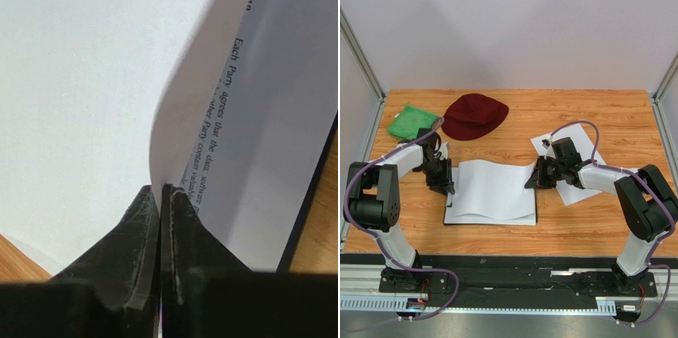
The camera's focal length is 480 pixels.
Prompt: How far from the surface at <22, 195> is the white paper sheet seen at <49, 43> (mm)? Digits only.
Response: 104

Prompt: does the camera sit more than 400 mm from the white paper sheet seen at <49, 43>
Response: No.

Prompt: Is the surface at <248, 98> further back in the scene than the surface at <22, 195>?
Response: No.

